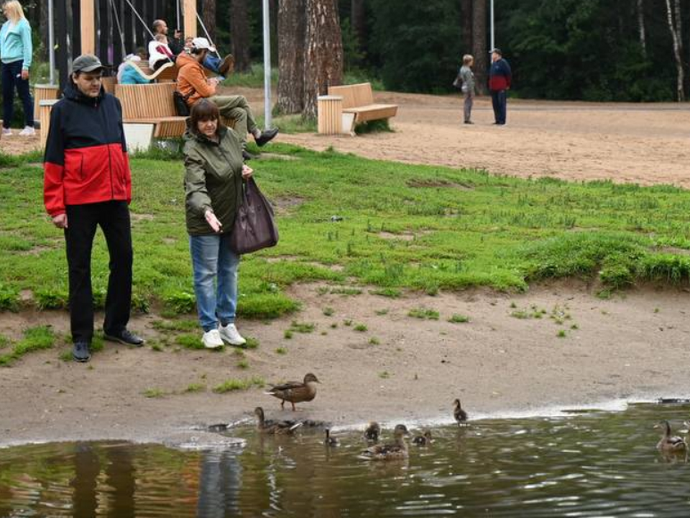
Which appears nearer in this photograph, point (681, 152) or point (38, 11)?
point (681, 152)

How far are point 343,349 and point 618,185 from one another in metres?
9.75

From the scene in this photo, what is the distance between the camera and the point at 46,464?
30.5ft

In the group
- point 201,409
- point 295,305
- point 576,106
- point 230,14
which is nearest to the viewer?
point 201,409

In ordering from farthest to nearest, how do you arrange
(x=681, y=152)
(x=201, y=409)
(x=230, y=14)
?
1. (x=230, y=14)
2. (x=681, y=152)
3. (x=201, y=409)

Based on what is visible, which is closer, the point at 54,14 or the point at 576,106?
the point at 54,14

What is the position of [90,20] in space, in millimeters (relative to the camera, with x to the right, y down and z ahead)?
(-3395, -3175, 21138)

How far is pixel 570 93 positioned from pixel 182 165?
3789 cm

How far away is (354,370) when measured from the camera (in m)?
11.9

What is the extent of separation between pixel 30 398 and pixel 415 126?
2046 cm

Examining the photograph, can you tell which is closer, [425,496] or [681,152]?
[425,496]

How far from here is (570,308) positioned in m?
13.8

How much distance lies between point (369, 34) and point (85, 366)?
171ft

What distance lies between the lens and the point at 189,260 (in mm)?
13840

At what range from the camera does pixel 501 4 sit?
5749cm

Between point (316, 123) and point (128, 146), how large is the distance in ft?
27.2

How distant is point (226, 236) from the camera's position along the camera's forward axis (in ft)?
38.1

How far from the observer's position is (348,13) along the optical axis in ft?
216

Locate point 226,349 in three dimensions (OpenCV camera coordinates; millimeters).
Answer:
(-889, 678, 11914)

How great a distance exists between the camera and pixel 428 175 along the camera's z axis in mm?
20695

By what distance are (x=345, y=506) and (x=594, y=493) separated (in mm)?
1354

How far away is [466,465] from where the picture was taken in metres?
9.30

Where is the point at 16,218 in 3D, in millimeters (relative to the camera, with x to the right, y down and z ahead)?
(-3187, -394, 15378)
